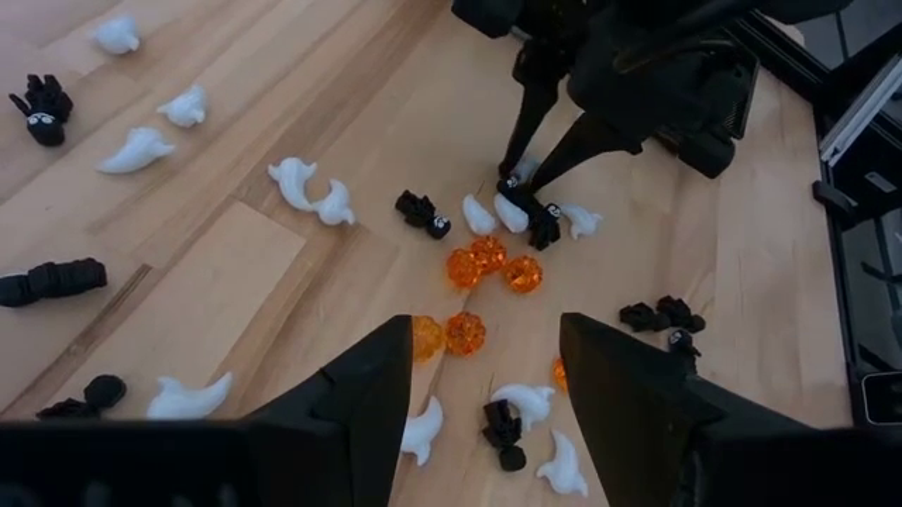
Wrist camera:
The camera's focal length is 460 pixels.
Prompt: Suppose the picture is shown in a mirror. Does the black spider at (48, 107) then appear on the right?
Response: yes

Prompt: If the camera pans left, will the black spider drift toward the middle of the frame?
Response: yes

